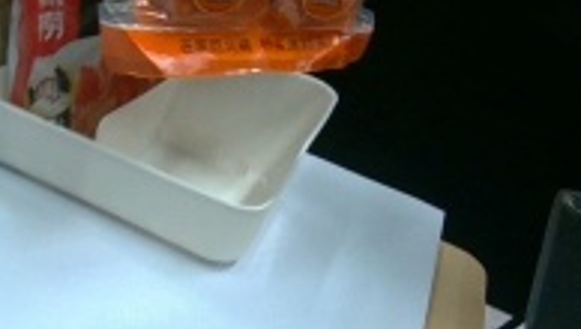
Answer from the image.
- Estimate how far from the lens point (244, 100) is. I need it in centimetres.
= 48.3
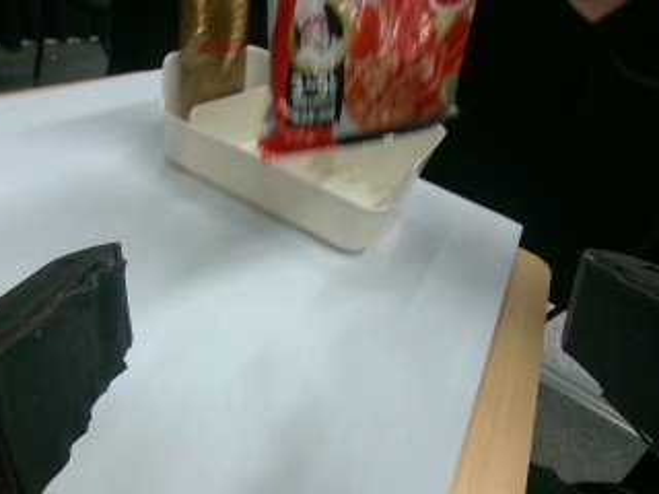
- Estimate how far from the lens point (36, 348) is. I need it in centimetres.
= 5.8
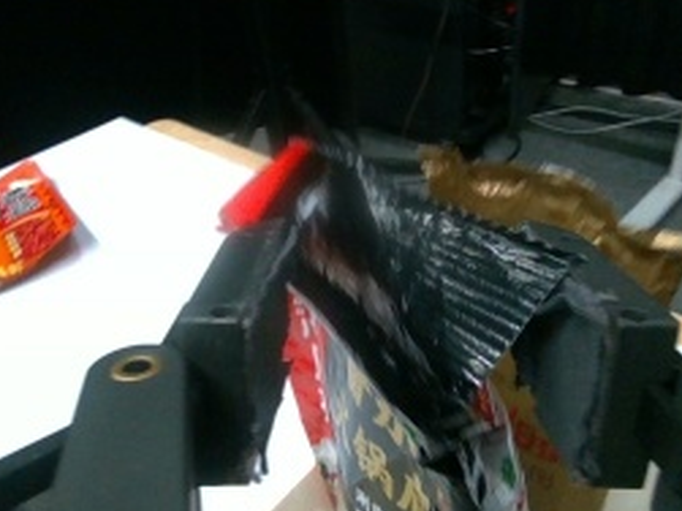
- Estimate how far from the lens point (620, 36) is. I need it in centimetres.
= 192.7
